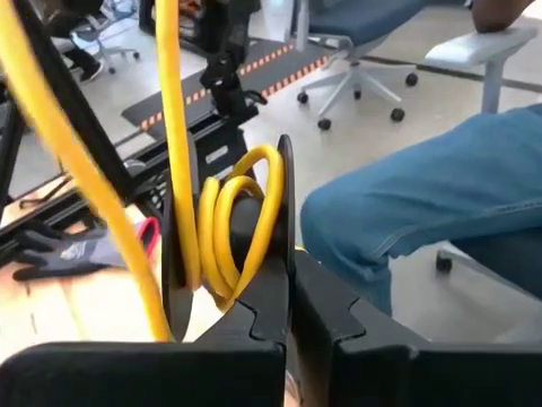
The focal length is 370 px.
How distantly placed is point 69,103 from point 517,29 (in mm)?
830

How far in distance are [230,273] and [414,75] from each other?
225.2 centimetres

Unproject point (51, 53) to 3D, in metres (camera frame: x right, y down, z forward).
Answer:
(-0.281, -0.191, 0.453)

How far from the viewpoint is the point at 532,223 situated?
63.2 cm

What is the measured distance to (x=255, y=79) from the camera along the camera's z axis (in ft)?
8.57

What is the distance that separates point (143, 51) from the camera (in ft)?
12.54

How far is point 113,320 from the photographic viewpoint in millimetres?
402

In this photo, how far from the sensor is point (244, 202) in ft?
0.40

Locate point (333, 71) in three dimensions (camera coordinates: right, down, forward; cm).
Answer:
(40.4, -85.7, 240.6)

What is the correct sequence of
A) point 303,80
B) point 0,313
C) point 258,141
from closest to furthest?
point 0,313
point 258,141
point 303,80

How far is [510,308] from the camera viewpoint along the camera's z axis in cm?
106.4

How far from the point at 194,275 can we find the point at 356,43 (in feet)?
5.67

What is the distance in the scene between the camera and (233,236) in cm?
11.6

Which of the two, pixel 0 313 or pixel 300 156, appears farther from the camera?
pixel 300 156

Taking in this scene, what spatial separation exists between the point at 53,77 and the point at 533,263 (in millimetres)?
806

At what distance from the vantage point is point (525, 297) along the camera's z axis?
1.07m

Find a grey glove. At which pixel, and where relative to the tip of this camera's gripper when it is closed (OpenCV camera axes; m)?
[77, 251], offset (-0.269, 0.045, 0.373)

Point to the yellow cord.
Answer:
(228,221)

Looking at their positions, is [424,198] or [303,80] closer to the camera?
[424,198]
